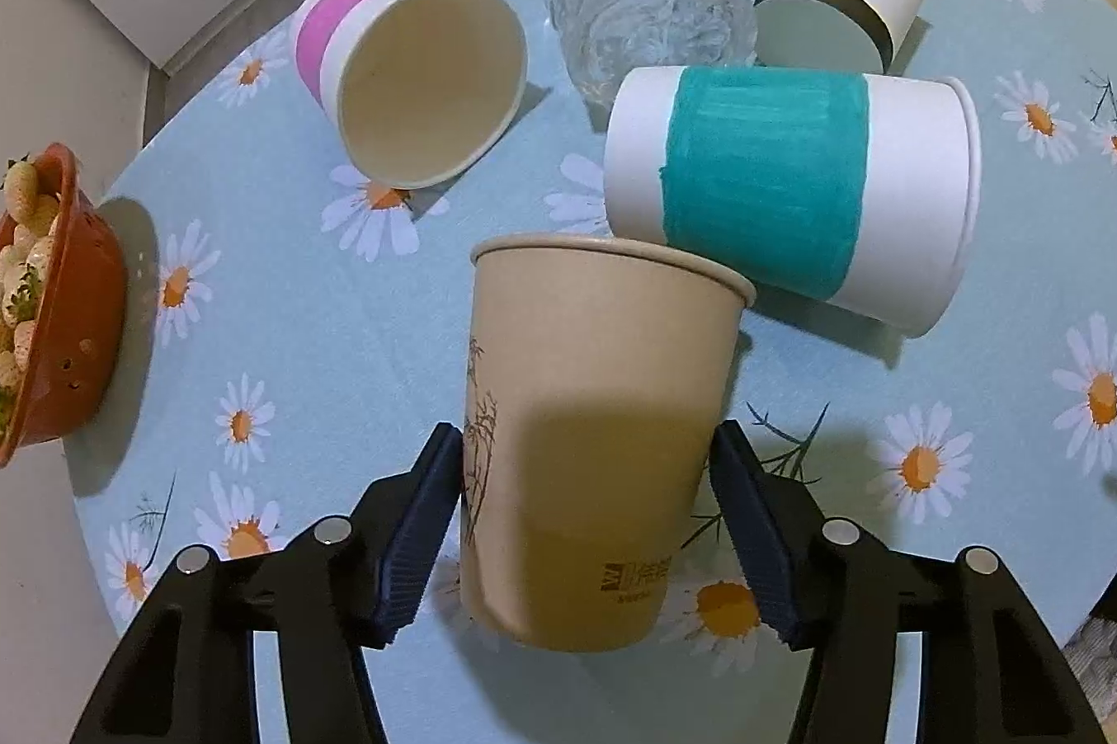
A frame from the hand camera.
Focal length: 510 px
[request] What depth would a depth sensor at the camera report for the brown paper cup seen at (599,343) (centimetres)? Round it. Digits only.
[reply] 9
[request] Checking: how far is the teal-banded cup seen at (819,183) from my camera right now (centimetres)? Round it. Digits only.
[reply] 10
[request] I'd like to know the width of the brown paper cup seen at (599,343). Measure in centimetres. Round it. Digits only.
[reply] 5
